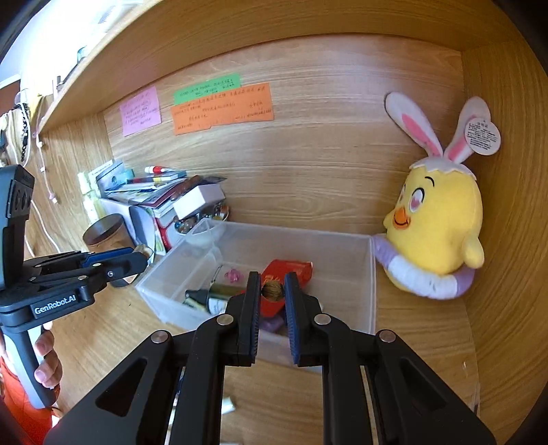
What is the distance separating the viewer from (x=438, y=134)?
0.733 feet

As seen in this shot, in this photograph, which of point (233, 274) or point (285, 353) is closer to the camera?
point (285, 353)

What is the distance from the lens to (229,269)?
34.0 cm

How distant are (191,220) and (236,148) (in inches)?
5.98

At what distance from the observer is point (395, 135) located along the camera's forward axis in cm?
25.8

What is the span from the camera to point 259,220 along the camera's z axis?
418 millimetres

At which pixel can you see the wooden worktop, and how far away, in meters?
(411,329), 0.197 meters

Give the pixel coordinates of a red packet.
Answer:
[291,269]

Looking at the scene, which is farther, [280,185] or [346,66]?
[280,185]

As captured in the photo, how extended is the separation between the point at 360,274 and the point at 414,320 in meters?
0.106

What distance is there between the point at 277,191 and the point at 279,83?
190 millimetres

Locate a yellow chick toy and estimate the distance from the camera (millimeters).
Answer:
(435, 226), 173 millimeters

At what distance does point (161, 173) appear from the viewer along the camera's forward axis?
403 millimetres

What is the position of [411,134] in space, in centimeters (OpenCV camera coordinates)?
(19.8, -13.1, 22.7)

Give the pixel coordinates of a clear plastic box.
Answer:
(372, 274)

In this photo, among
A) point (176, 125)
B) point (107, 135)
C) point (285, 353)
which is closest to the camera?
point (285, 353)

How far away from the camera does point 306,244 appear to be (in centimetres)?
28.7

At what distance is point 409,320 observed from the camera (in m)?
0.208

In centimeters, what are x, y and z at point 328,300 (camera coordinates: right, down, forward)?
(7.8, 9.8, 26.5)

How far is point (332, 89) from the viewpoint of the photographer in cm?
25.3

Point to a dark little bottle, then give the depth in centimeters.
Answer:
[201, 295], 25.3 centimeters

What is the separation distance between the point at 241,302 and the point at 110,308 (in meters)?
0.346
